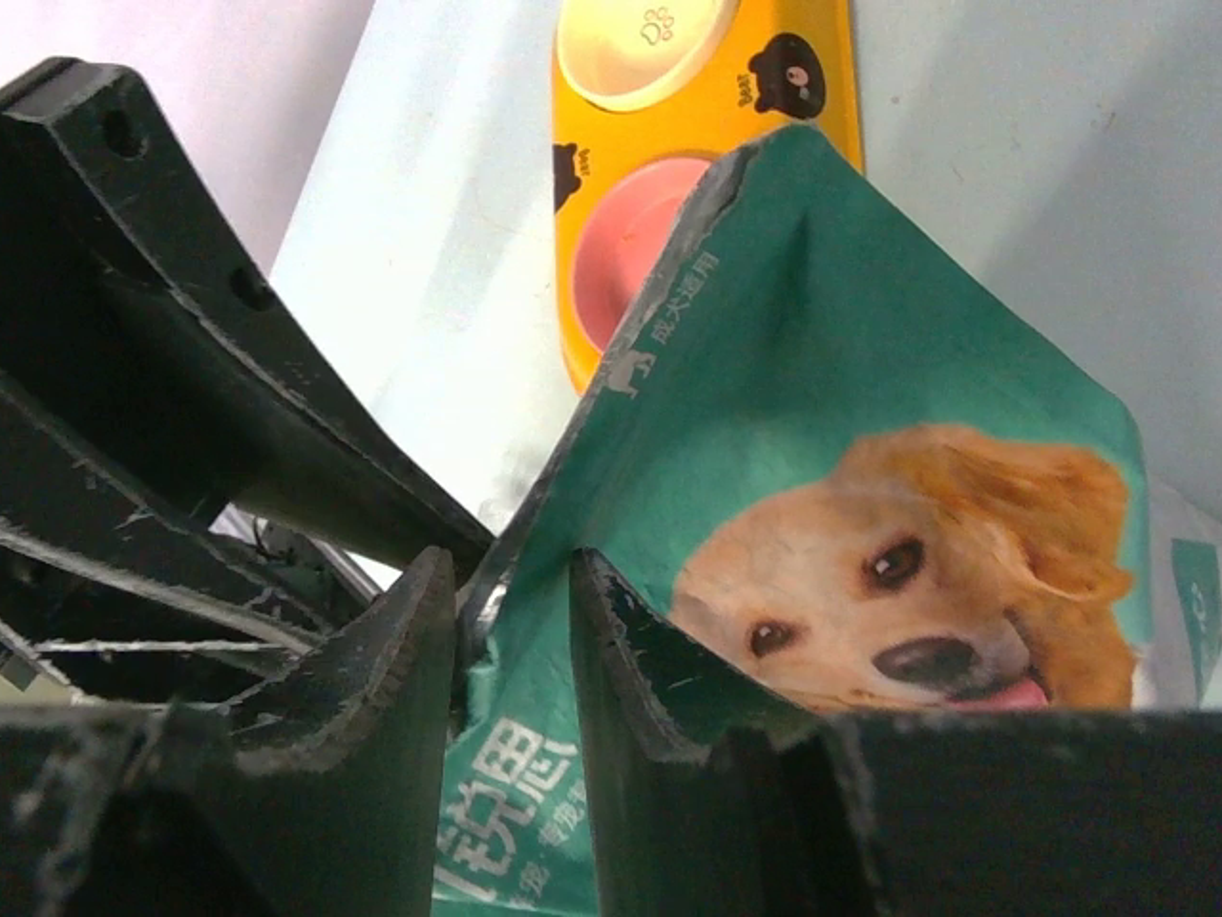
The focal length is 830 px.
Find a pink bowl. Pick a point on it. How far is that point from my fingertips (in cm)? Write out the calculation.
Where the fingertips would meet: at (508, 558), depth ≈ 14.9 cm
Pink bowl: at (627, 228), depth ≈ 53.1 cm
Ahead = object depth - fingertip depth = 53.1 - 14.9 = 38.2 cm
Right of the fingertips ≈ 7.4 cm
Down from the fingertips ≈ -16.7 cm
Distance = √(ahead² + right² + down²) = √(38.2² + 7.4² + (-16.7)²) = 42.3 cm
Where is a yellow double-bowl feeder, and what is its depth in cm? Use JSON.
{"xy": [682, 75], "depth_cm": 49.0}
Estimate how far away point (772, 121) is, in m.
0.456
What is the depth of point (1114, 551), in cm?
17.8
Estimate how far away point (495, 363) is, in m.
0.627
